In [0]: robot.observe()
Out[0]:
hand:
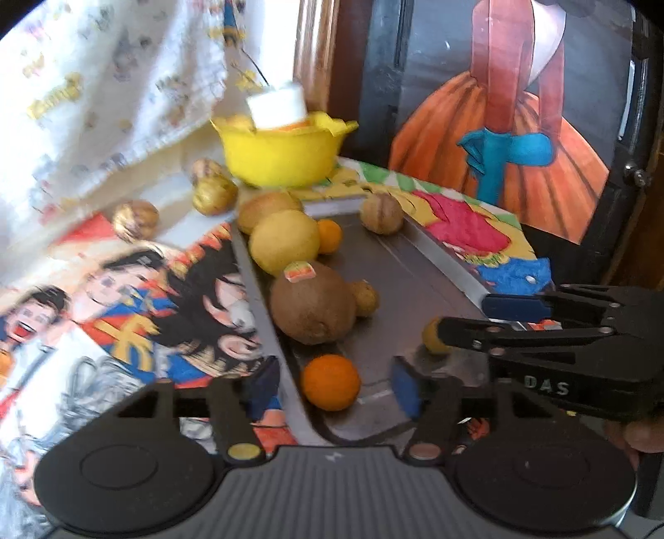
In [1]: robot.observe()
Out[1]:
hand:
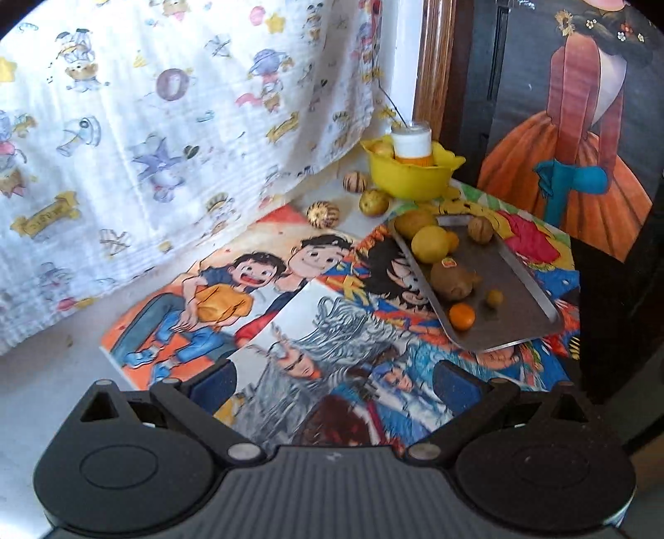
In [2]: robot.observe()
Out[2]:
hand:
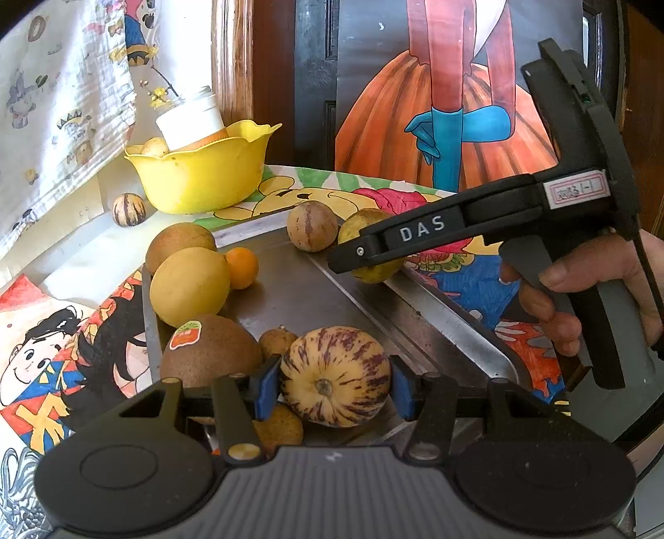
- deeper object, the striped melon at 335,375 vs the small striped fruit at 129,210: small striped fruit
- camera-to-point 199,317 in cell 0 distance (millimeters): 220
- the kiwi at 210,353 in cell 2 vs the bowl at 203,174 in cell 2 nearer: kiwi
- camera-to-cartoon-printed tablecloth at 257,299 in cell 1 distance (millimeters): 380
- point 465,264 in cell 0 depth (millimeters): 283
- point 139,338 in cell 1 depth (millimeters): 304
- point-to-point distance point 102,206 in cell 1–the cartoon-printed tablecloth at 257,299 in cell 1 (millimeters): 220
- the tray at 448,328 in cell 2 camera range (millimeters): 204
